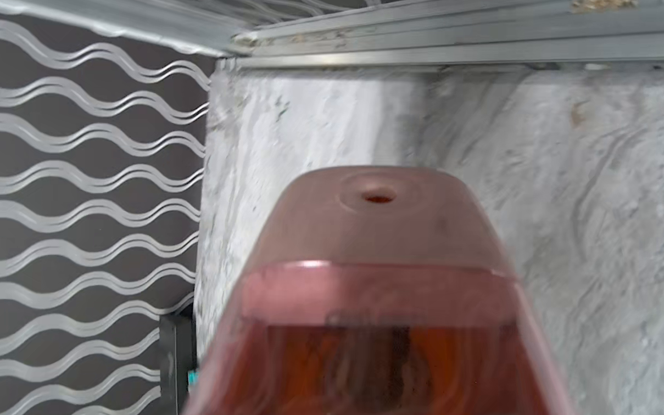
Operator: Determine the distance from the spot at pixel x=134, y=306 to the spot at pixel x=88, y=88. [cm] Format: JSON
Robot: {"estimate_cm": 26.2}
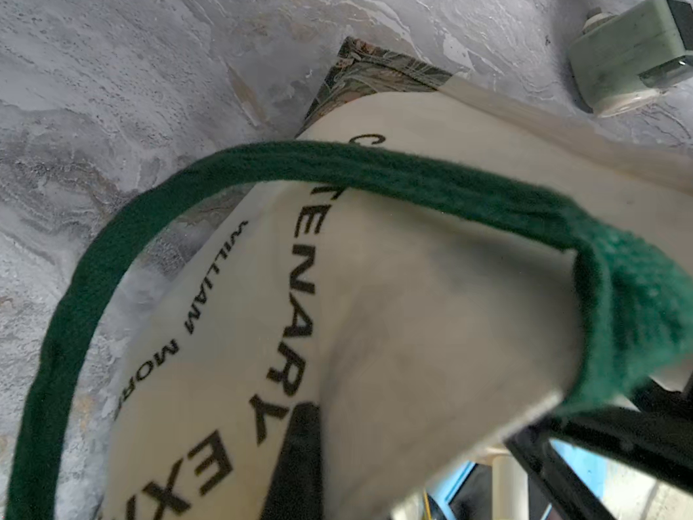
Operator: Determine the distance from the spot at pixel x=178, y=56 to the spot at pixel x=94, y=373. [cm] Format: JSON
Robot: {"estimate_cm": 19.9}
